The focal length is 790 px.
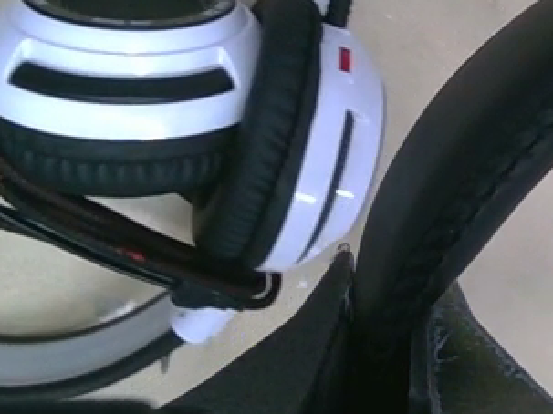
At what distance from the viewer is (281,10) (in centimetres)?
26.2

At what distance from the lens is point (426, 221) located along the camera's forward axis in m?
0.094

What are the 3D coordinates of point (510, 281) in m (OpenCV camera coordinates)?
(0.125, 0.041, 0.412)

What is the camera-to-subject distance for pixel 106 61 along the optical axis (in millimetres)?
240

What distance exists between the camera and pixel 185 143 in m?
0.247

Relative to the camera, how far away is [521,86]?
0.088 m

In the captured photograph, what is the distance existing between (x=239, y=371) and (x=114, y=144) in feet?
0.520

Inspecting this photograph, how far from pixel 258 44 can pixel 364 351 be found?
175 millimetres

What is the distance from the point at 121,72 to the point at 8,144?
0.042 meters

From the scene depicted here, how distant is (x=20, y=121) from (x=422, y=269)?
179 millimetres

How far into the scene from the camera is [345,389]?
0.087 meters

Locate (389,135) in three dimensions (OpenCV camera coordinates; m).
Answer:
(0.053, -0.033, 0.364)

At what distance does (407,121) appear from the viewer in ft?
1.192

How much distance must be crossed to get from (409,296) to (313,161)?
158 millimetres

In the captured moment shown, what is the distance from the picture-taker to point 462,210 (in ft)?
0.304

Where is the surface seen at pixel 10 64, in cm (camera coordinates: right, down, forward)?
(-7.6, -4.2, 24.7)

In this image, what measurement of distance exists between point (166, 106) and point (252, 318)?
0.556 ft

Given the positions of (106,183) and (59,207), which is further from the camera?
(59,207)

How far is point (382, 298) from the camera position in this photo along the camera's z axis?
100mm
